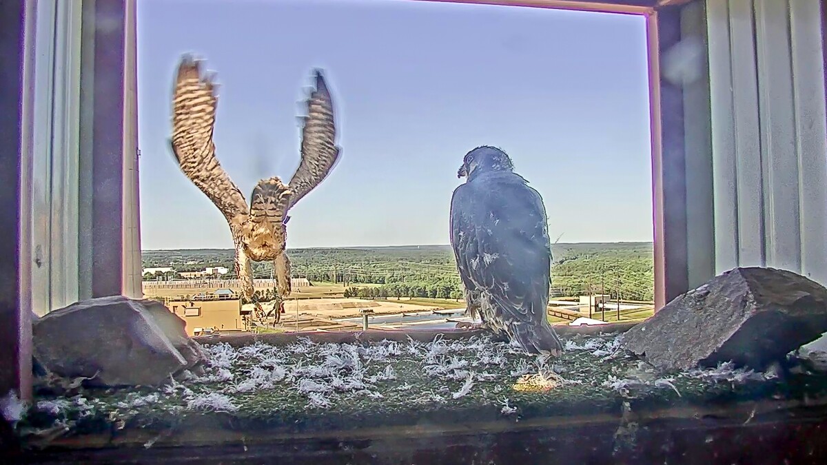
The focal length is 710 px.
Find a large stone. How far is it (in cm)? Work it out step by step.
Position in the image: (115, 342)
Edge pixels: (34, 337), (199, 348)
Size in the image = √((199 − 34)² + (348 − 337)²) = 165 px
Real size ≈ 26.6 cm
Depth = focal length × real size ÷ size in the image = 710 × 26.6 ÷ 165 = 114.5 cm
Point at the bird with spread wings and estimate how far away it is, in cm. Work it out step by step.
Position in the image: (269, 191)
Edge pixels: (187, 54), (289, 291)
Size in the image = √((289 − 187)² + (291 − 54)²) = 258 px
Real size ≈ 57.4 cm
Depth = focal length × real size ÷ size in the image = 710 × 57.4 ÷ 258 = 158.0 cm
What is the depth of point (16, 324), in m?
1.00
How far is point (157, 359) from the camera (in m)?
1.15
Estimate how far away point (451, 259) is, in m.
1.62
